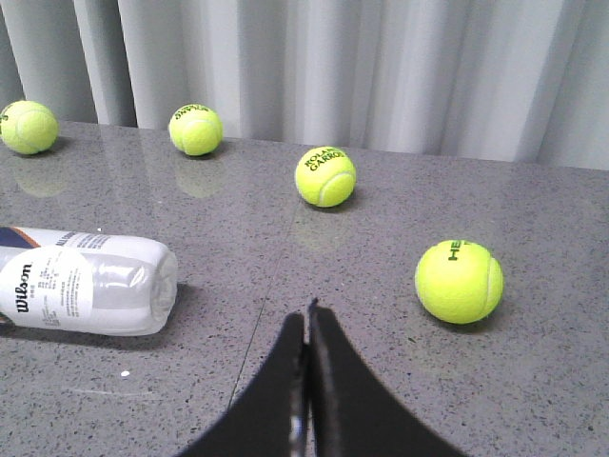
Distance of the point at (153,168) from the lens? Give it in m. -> 0.602 m
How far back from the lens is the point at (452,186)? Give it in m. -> 0.585 m
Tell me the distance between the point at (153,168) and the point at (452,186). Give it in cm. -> 37.8 cm
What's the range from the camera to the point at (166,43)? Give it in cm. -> 66.9 cm
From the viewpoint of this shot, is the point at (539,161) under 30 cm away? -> no
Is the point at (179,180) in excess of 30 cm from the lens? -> yes
